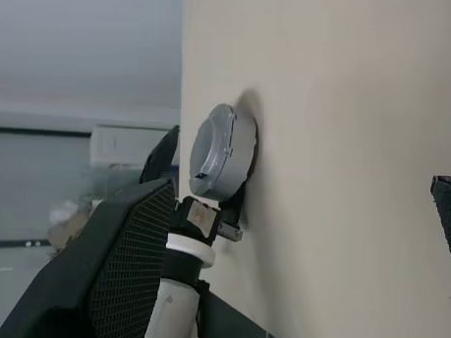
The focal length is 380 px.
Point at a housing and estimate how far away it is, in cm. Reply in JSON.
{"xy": [217, 153], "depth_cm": 33.8}
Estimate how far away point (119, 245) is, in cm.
6.6
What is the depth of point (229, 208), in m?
0.355
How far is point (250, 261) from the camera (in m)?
0.354
